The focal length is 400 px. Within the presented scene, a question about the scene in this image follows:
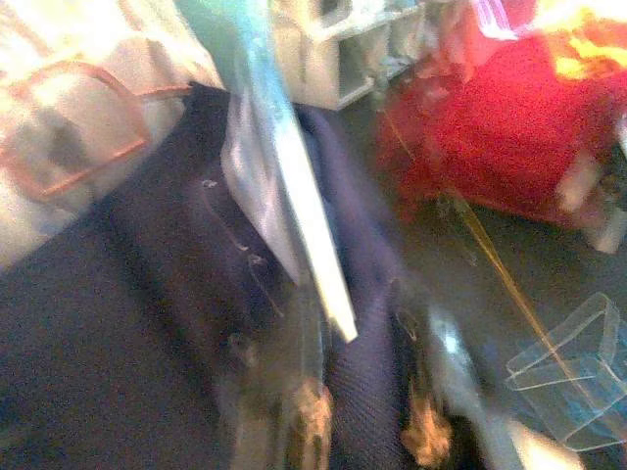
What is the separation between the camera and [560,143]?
85.8 centimetres

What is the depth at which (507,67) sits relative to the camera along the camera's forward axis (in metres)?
0.854

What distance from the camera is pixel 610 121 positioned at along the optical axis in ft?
2.765
